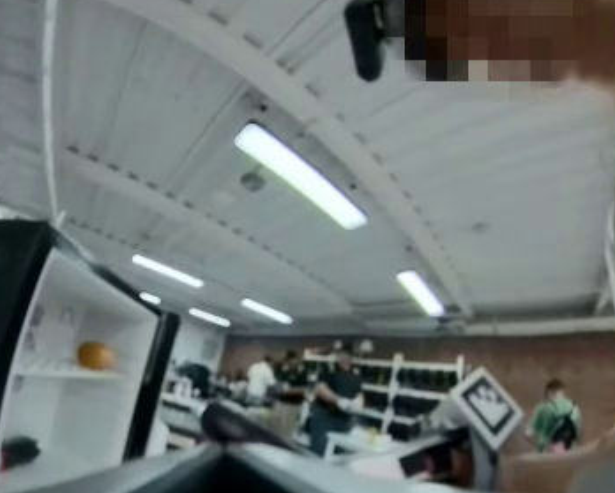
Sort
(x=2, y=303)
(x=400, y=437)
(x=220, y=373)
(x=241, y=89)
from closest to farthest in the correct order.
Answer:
1. (x=2, y=303)
2. (x=241, y=89)
3. (x=400, y=437)
4. (x=220, y=373)

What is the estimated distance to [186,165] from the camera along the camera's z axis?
2.374 meters

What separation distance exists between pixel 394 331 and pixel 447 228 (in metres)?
2.593

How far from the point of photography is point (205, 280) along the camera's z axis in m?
4.481

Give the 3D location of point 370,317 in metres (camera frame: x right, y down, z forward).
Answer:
(1.152, 1.214, 4.788)

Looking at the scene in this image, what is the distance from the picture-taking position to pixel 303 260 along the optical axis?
12.635ft

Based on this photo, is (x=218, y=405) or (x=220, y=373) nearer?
(x=218, y=405)

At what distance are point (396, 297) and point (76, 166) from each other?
475.5 centimetres

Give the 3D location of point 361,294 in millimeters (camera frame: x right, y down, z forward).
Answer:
(912, 767, 4545)

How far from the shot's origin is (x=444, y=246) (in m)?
3.050

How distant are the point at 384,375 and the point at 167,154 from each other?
13.953ft

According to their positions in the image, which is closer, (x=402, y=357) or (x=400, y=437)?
(x=400, y=437)

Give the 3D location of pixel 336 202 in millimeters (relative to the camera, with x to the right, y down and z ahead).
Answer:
(221, -331, 2114)

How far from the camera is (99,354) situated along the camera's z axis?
0.379 metres

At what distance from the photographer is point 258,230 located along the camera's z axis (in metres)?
3.322

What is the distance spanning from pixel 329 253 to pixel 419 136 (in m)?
1.905

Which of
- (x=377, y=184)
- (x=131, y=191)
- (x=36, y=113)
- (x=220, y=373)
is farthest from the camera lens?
(x=220, y=373)

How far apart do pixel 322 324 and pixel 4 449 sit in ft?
17.191

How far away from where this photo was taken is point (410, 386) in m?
3.697

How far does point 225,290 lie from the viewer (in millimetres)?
4703

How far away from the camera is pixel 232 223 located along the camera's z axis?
10.577ft

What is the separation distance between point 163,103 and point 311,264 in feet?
9.003

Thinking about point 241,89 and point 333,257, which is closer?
point 241,89
